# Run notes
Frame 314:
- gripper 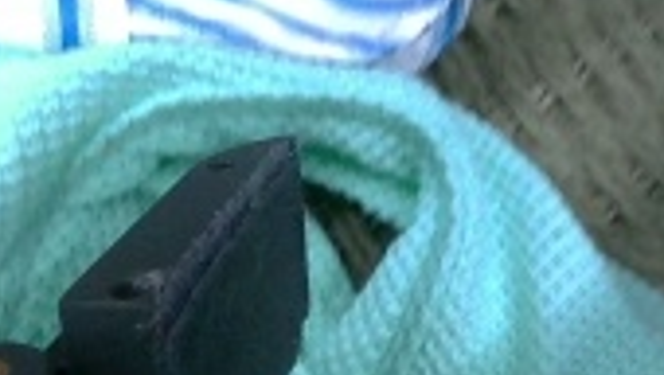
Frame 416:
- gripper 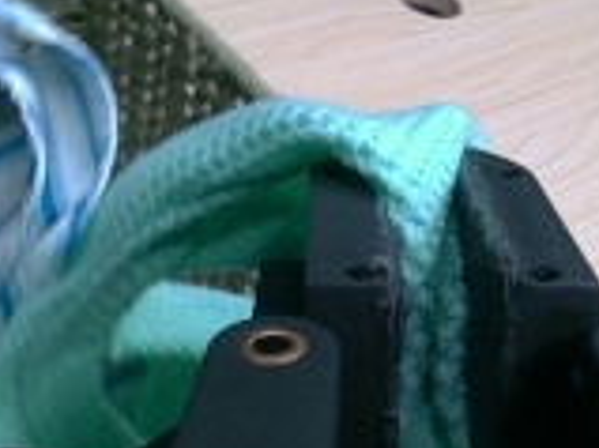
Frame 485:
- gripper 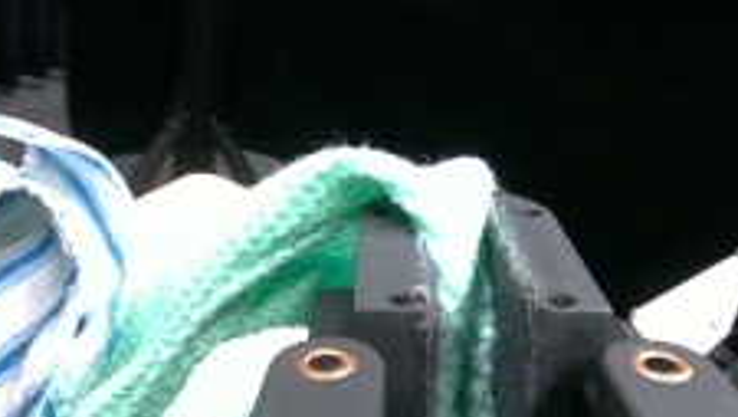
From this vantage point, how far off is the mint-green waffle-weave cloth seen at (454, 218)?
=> 9.8 centimetres.
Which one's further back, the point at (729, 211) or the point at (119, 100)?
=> The point at (119, 100).
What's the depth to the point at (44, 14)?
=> 233.8 centimetres.
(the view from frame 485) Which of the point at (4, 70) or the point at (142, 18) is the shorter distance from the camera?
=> The point at (142, 18).
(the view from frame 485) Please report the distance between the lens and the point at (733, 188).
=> 123.5 centimetres.
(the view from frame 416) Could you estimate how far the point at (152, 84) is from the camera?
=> 30.6 centimetres.
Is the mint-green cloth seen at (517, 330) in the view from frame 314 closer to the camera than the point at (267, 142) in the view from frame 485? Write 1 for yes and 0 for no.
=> 1
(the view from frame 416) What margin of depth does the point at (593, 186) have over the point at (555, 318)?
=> 38.2 centimetres.
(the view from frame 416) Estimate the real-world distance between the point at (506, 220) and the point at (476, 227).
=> 0.4 centimetres.
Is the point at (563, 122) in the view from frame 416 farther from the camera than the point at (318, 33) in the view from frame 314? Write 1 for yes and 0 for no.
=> 1
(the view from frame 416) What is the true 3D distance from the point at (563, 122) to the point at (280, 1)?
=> 19.6 centimetres.
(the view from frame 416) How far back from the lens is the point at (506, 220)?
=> 8.8 centimetres.
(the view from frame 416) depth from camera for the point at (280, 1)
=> 52.4 centimetres.
